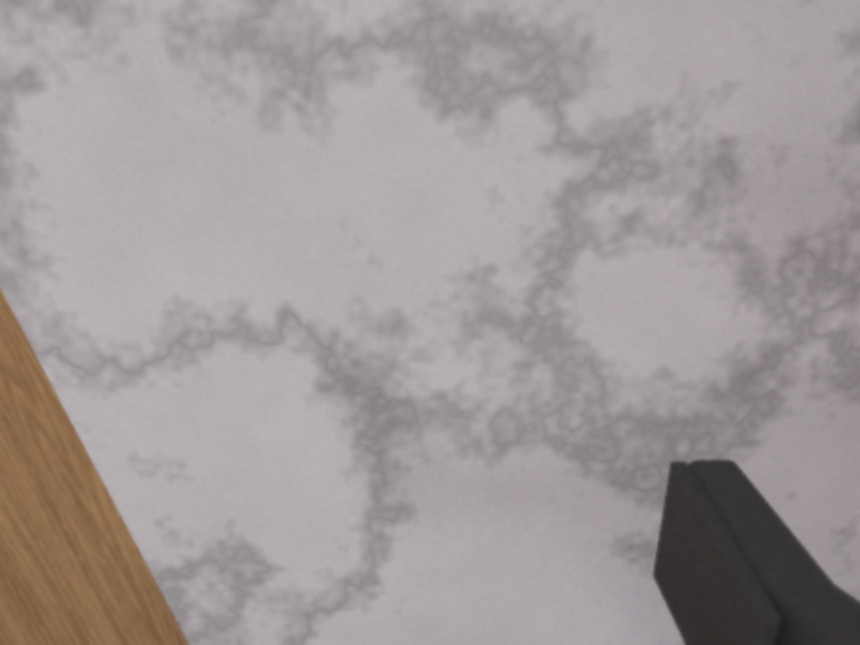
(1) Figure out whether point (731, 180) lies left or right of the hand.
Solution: right
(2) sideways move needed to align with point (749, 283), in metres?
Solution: 0.130 m right
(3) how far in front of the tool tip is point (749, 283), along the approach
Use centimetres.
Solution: 15.9 cm
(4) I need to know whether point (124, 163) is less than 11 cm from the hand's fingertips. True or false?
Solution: false
